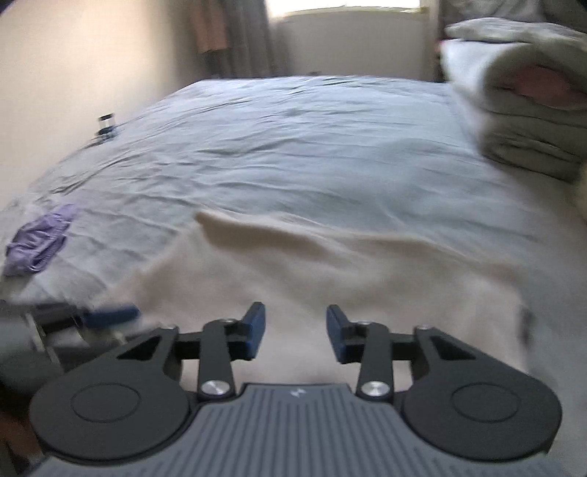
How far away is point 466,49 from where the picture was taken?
481 mm

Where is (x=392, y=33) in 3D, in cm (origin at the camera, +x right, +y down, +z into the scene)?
(75.7, -164.3, 156.4)

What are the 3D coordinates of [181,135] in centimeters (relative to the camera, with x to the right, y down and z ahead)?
(-30.9, -29.3, 65.5)

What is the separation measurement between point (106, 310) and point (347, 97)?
839mm

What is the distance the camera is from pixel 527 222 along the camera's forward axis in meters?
0.260

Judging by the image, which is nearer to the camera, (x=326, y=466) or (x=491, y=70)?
(x=326, y=466)

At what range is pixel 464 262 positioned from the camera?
0.720 feet

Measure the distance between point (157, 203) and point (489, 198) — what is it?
49.4 centimetres

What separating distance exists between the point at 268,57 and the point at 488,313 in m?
2.466

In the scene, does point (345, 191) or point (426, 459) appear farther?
point (345, 191)

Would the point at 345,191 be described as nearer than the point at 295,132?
Yes

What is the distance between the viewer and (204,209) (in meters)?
0.357

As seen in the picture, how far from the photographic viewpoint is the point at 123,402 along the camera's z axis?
0.044 meters

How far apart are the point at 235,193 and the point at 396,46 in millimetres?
2116

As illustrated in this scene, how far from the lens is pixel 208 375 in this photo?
6.1 cm

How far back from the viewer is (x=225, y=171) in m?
0.439

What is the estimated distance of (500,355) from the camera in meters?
0.147

